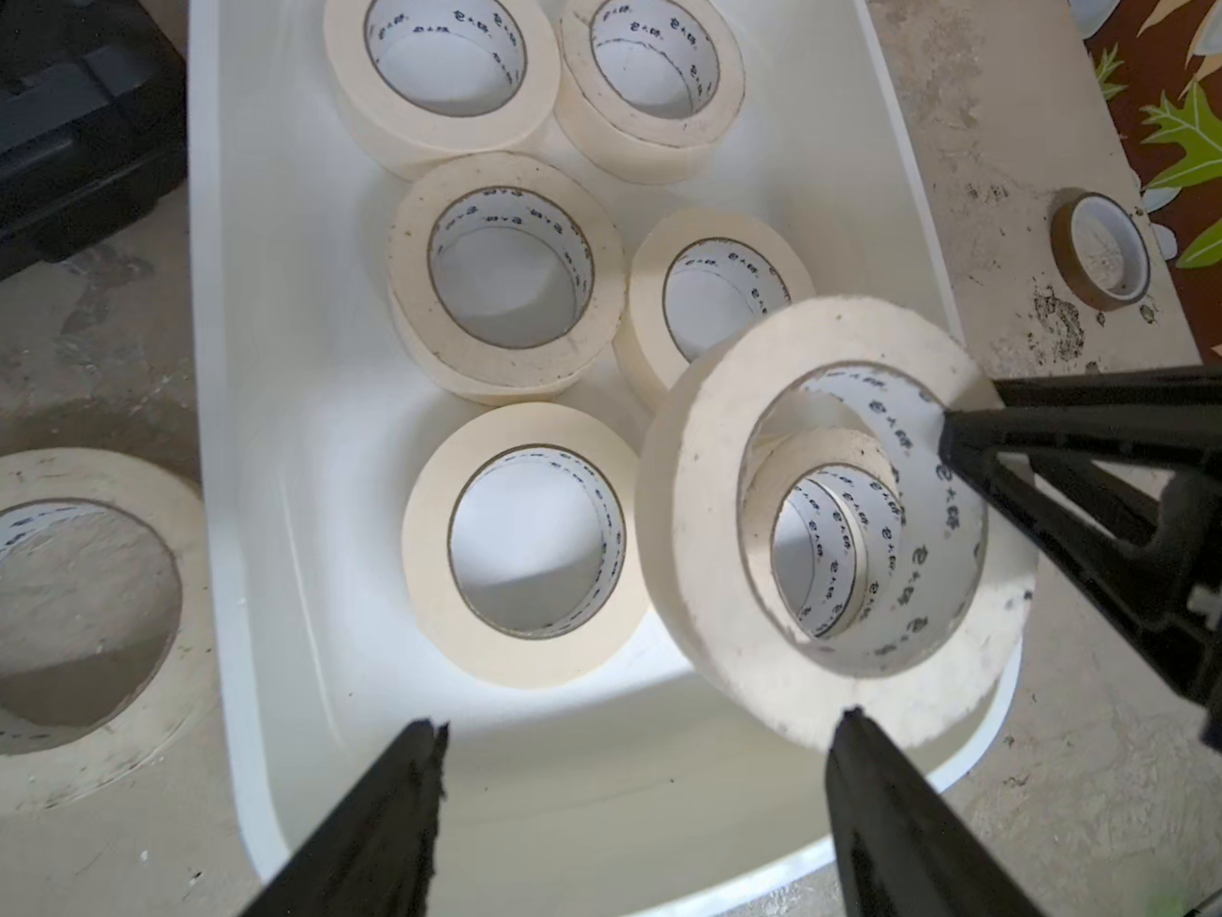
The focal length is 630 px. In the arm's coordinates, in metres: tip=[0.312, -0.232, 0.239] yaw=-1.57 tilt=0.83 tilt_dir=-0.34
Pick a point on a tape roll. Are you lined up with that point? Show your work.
Tape roll: at (441, 38)
Spot straight below the gripper: (497, 663)
Offset right in the image ≈ -0.051 m
Offset up in the image ≈ 0.314 m
Image right, in the arm's axes = (cos(yaw), sin(yaw)) = (cos(-1.57), sin(-1.57)) = (0.001, -1.000)
Image up, in the arm's axes = (-sin(yaw), cos(yaw)) = (1.000, 0.001)
Move = offset right × image right + offset up × image up = -0.051 × (0.001, -1.000) + 0.314 × (1.000, 0.001) = (0.314, 0.051) m
Goal = tip + move = (0.312, -0.232) + (0.314, 0.051) = (0.626, -0.181) m
Length of the move = √(0.314² + 0.051²) = 0.318 m
Lined up (within 0.02 m)? 0.318 ≥ 0.02, so no
